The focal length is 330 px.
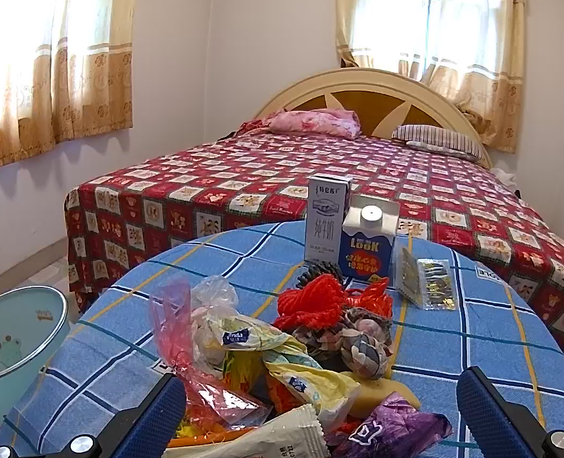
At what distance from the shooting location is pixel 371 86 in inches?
94.44

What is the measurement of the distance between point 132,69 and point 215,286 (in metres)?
2.383

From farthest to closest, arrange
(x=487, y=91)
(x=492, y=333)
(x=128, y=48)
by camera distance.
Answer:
(x=487, y=91) > (x=128, y=48) > (x=492, y=333)

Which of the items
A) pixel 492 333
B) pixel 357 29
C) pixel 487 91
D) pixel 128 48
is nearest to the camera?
pixel 492 333

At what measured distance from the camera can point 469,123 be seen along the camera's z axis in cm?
217.6

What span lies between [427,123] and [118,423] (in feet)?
8.746

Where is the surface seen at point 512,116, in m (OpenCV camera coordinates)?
(1.722, -0.948, 2.014)

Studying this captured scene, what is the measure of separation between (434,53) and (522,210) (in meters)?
1.789

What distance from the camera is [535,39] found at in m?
1.725

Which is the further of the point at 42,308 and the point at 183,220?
the point at 183,220

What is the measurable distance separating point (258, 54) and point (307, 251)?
107.05 inches

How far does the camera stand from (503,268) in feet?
1.913

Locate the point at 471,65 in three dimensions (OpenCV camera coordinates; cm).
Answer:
(139.2, -133.9, 204.9)

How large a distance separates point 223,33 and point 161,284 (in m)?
3.025

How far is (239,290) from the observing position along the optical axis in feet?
1.372

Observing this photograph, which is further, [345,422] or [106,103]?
[106,103]

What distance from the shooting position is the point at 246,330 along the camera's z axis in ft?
0.826

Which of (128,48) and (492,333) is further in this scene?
(128,48)

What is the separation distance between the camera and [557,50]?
1.648 meters

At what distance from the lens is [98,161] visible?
203.0 centimetres

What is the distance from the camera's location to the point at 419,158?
1725 millimetres

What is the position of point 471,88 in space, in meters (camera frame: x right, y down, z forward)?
(1.405, -1.151, 2.106)

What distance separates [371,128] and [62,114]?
2.175 meters
